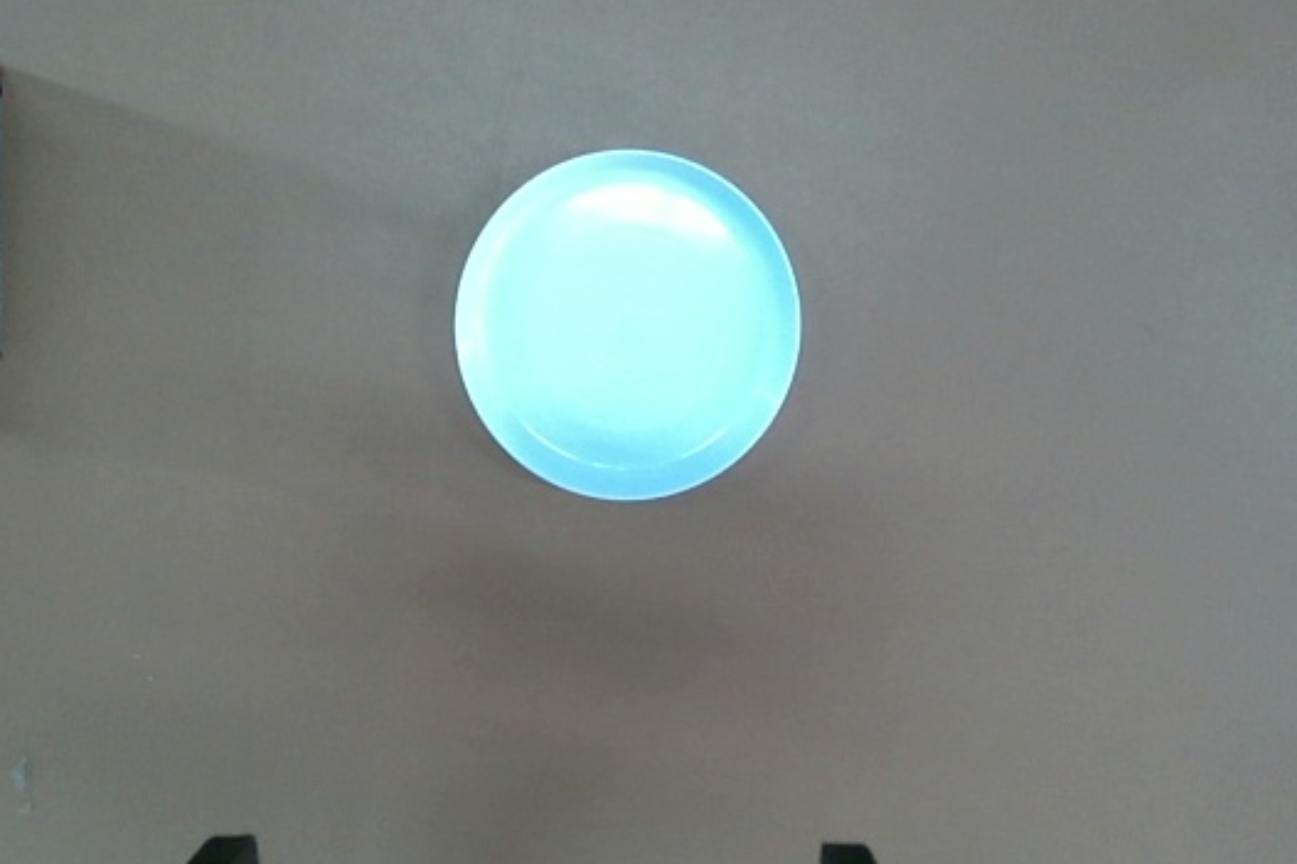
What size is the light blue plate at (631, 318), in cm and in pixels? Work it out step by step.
Real size ≈ 18.5 cm
Edges: (627, 151), (627, 498)
Size in pixels = 498 - 151 = 347 px
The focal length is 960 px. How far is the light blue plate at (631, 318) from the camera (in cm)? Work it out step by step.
Distance = focal length · real size / size in pixels = 960 · 18.5 / 347 = 51.2 cm
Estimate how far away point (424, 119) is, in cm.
49.7
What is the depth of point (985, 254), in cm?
52.0
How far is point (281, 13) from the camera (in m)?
0.481
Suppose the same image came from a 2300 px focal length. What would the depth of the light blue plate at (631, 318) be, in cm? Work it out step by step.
Distance = focal length · real size / size in pixels = 2300 · 18.5 / 347 = 122.6 cm
